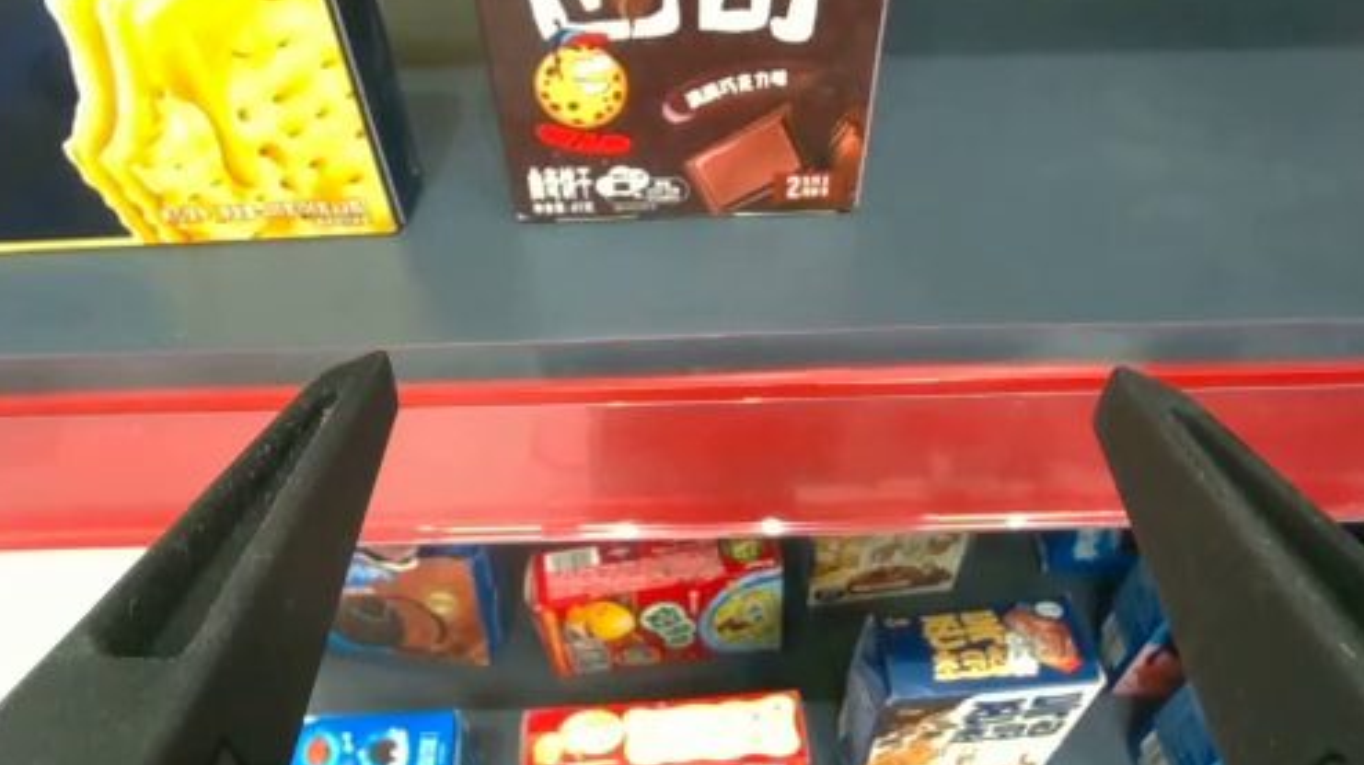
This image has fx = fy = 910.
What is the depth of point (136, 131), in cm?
21.5
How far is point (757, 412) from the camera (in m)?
0.208
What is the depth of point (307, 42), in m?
0.198
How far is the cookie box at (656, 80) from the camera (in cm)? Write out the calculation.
Physical span ≈ 8.8 cm
Edge pixels: (492, 80), (876, 80)
Span in the image = 876 − 492 = 384 px
Depth = focal length × physical span / span in the image = 910 × 8.8 / 384 = 20.9 cm
